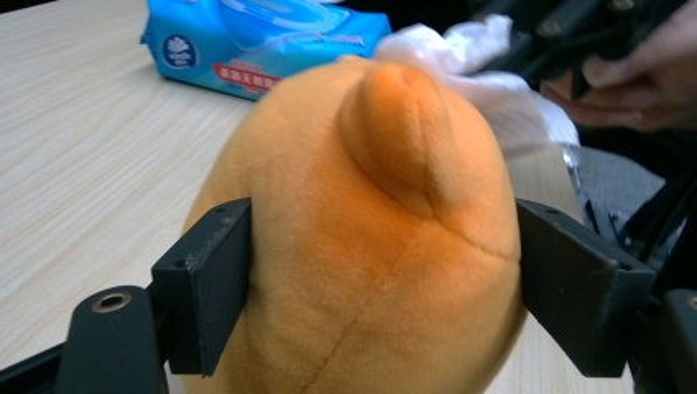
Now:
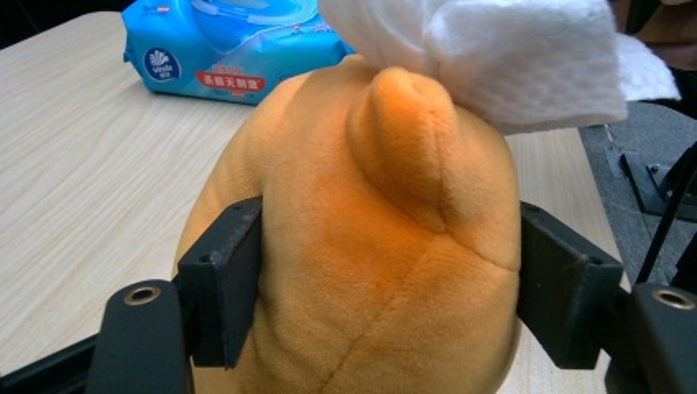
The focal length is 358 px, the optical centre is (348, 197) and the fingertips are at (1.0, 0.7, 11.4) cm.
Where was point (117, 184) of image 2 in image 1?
[124, 162]
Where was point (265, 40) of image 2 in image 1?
[289, 43]
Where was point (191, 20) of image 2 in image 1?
[217, 13]
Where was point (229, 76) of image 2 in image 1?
[246, 72]
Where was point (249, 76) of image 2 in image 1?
[266, 74]
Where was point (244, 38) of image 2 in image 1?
[267, 38]
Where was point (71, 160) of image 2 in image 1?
[76, 132]
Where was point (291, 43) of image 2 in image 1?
[313, 49]
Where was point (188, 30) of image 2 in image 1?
[212, 22]
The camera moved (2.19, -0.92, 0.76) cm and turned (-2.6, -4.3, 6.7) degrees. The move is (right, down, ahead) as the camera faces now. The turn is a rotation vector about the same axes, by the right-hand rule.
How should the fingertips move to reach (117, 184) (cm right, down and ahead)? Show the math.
Same point in image 1: (124, 162)
Lens distortion: small
Without the rotation = (124, 162) rotated by (2.6, 4.3, -6.7) degrees = (156, 171)
Disparity in x = 156 − 117 = 39 px
Pixels from centre = 156 − 348 = -192 px
Depth = (focal length × move right − pixels from centre × move ahead) / disparity = (358 × 2.19 − (-192) × 0.76) / 39 = (784.02 − (-145.92)) / 39 = 929.94 / 39 = 23.8 cm
Right of the camera ≈ -15.5 cm
Down from the camera ≈ -0.8 cm
Offset = (right, down, depth) − fingertips = (-15.5, -0.8, 23.8) − (1.0, 0.7, 11.4) = (-16.5, -1.5, 12.4) cm
Is that point where the fingertips would close? no
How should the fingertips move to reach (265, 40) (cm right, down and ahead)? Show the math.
Same point in image 1: (289, 43)
Lens distortion: small
Without the rotation = (289, 43) rotated by (2.6, 4.3, -6.7) degrees = (297, 32)
Disparity in x = 297 − 265 = 32 px
Pixels from centre = 297 − 348 = -51 px
Depth = (focal length × move right − pixels from centre × move ahead) / disparity = (358 × 2.19 − (-51) × 0.76) / 32 = (784.02 − (-38.76)) / 32 = 822.78 / 32 = 25.7 cm
Right of the camera = (x − centre x) × depth / focal length = (265 − 348) × 25.7 / 358 = -6.0 cm
Down from the camera = (y − centre y) × depth / focal length = (40 − 197) × 25.7 / 358 = -11.3 cm
Offset = (right, down, depth) − fingertips = (-6.0, -11.3, 25.7) − (1.0, 0.7, 11.4) = (-7.0, -12.0, 14.3) cm
Is that point where the fingertips would close? no
